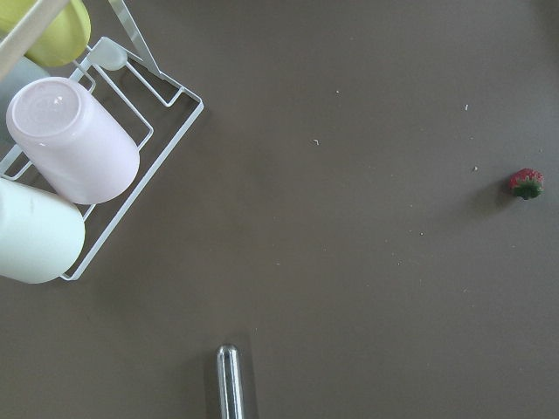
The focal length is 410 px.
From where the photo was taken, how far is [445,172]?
0.443 m

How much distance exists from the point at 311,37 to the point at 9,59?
0.307 m

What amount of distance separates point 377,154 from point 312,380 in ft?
0.804

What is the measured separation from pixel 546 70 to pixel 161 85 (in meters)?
0.439

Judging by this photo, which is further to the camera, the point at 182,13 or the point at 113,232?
the point at 182,13

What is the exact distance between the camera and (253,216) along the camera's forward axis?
425 mm

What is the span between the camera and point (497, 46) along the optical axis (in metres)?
0.470

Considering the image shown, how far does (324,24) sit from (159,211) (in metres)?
0.279

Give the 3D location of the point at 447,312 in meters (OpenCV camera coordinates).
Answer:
(0.173, 0.104, 0.420)

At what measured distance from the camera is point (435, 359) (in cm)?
41.2

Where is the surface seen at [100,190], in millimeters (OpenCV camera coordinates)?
(-141, -17, 318)

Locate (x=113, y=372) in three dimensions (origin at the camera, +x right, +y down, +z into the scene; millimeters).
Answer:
(-162, 156, 395)

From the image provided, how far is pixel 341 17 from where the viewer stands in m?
0.465

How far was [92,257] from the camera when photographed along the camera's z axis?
40.9 centimetres

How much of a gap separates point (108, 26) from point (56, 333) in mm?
329

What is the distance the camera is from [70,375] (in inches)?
15.44

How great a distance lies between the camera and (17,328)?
396mm

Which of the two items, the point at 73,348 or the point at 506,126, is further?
the point at 506,126

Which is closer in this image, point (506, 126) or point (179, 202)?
point (179, 202)

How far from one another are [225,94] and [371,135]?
0.166 meters

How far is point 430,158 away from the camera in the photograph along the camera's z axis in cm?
44.5
